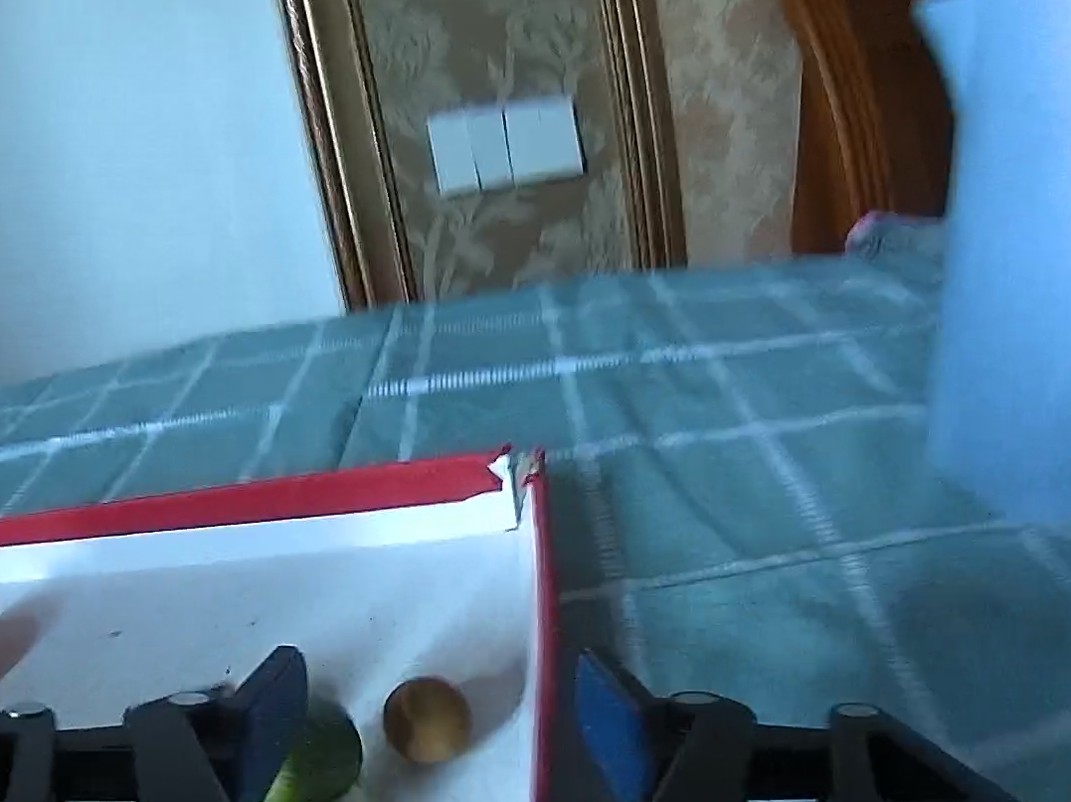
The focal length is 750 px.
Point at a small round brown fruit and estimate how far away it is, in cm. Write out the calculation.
Pixel: (425, 714)
Edge pixels: (383, 720), (470, 720)
Size in the image = 470 - 383 = 87 px
True size: about 2.5 cm
Depth = focal length * true size / size in the image = 750 * 2.5 / 87 = 21.6 cm
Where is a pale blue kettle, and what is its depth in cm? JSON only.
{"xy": [1032, 403], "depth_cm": 22.3}
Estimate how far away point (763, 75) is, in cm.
83.6
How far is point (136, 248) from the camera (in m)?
0.819
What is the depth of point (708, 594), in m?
0.250
